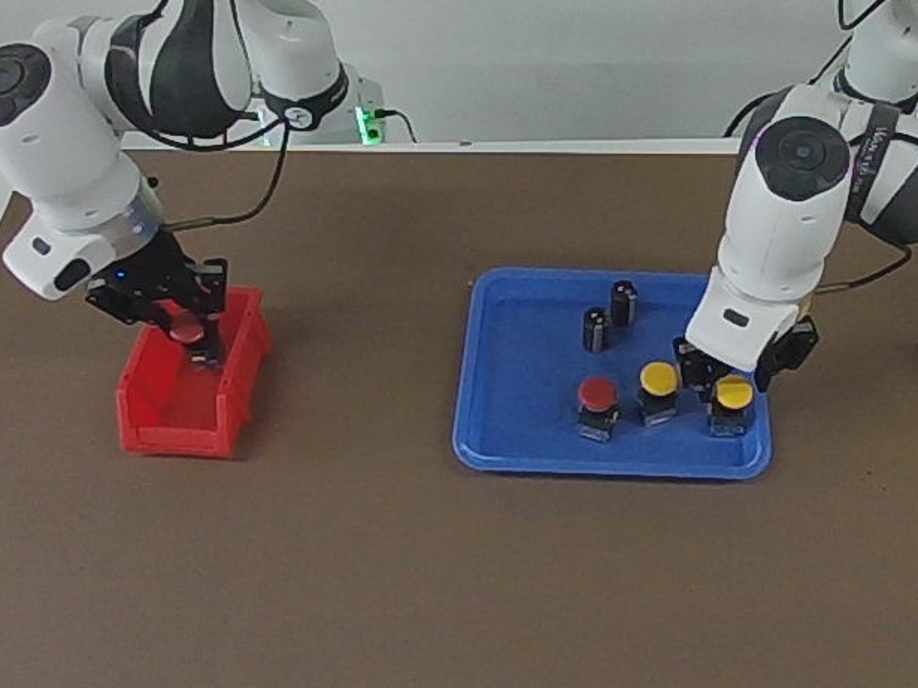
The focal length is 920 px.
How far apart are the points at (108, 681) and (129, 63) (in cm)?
55.0
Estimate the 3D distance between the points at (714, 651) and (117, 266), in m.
0.65
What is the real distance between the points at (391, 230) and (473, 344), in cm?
22.4
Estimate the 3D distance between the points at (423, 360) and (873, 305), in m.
0.54
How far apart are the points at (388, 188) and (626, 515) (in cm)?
55.0
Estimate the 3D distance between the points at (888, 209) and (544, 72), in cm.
130.4
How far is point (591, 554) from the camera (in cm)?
91.7
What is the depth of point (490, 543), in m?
0.92
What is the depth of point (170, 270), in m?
0.85
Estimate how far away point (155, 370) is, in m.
0.98
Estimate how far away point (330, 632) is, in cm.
86.5
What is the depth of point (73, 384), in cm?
101.6
